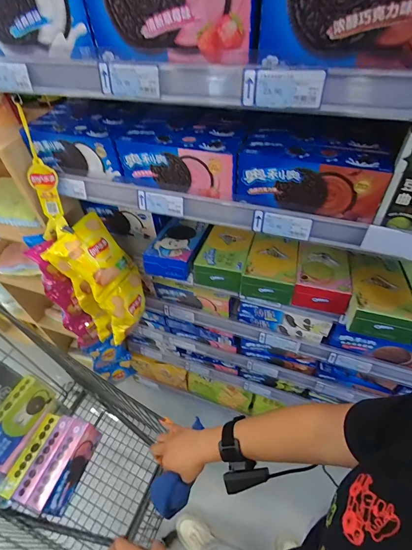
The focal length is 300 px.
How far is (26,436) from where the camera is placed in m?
0.868

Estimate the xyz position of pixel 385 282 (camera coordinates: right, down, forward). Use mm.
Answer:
(327, 14, 557)

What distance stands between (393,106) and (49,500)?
1058 mm

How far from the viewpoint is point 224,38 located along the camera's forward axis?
35.4 centimetres

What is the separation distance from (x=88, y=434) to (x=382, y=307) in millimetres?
829

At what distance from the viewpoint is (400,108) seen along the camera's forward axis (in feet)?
1.068

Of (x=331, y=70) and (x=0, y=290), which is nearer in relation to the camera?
(x=331, y=70)

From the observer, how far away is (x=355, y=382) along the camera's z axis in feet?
2.697

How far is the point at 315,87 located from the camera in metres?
0.344

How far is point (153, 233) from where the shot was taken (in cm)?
76.4

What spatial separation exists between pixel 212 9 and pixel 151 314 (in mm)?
755

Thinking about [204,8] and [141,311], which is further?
[141,311]

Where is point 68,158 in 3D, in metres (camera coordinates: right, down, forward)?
(-0.269, -0.228, 0.588)

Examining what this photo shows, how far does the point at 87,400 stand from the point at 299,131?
3.318 ft

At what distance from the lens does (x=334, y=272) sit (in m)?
0.582

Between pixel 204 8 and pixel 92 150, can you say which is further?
pixel 92 150

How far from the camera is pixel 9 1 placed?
1.356ft

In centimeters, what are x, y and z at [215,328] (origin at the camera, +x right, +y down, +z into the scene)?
(2.6, 14.7, 84.8)

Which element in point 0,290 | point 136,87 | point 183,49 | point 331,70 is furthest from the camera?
point 0,290

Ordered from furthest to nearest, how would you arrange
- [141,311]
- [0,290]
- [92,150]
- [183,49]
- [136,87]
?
[0,290] → [141,311] → [92,150] → [136,87] → [183,49]

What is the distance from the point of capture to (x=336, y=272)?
1.905 ft

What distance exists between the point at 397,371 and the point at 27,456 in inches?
38.59

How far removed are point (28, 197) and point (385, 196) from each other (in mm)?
661
